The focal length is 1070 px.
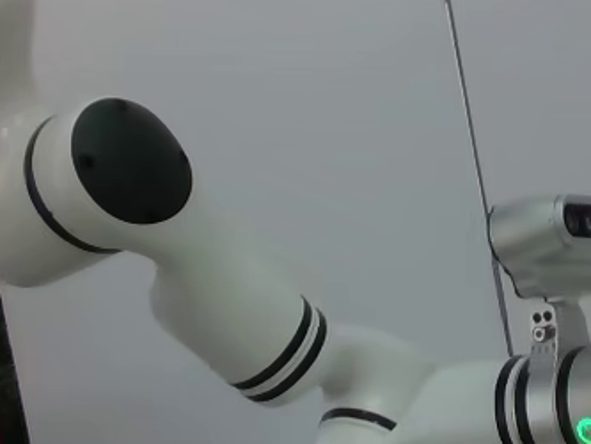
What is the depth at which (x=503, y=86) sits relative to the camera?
854 millimetres

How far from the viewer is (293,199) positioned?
861 mm

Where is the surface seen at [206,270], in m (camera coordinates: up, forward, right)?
(-0.023, 0.514, -0.042)

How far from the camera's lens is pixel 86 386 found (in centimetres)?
87.9

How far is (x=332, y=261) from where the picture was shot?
2.825 ft

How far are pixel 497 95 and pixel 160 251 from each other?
436 millimetres

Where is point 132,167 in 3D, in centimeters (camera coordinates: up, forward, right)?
(2.3, 47.7, -7.1)

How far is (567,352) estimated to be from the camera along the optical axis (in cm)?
51.9

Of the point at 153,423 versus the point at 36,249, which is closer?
the point at 36,249

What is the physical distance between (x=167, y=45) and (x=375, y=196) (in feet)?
0.66

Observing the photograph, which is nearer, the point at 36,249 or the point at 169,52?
the point at 36,249

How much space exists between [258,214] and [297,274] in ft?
0.19

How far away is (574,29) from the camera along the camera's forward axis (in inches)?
33.53

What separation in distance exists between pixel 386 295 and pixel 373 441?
31.1 centimetres

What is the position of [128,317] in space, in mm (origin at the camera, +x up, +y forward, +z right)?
(-76, 876, -133)

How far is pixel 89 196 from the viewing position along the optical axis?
0.47 metres

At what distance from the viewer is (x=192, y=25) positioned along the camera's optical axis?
33.85 inches

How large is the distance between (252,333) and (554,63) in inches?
17.15

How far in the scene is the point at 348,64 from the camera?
2.810 feet

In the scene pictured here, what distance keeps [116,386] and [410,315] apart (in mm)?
243

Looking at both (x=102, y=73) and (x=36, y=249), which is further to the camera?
(x=102, y=73)
